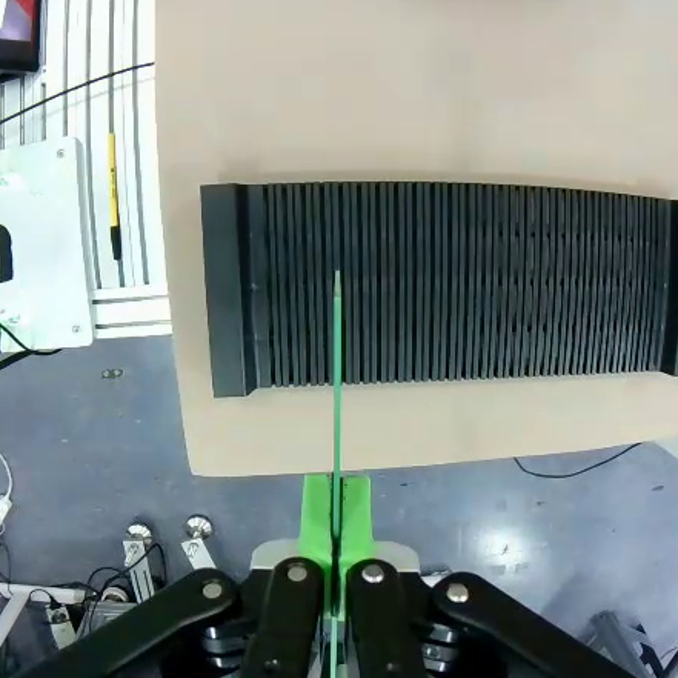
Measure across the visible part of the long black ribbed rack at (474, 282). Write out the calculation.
Physical size ≈ 17.7 cm
Opposite edges: (452, 184), (460, 379)
Size in the image = √((460 − 452)² + (379 − 184)²) = 195 px
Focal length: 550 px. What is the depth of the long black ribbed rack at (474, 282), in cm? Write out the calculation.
Distance = focal length × physical size ÷ size in the image = 550 × 17.7 ÷ 195 = 49.9 cm
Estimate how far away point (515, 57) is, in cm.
44.5
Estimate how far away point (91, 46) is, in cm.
53.6
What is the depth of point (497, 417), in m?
0.53
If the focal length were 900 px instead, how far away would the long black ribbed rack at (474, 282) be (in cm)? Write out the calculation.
Distance = focal length × physical size ÷ size in the image = 900 × 17.7 ÷ 195 = 81.7 cm
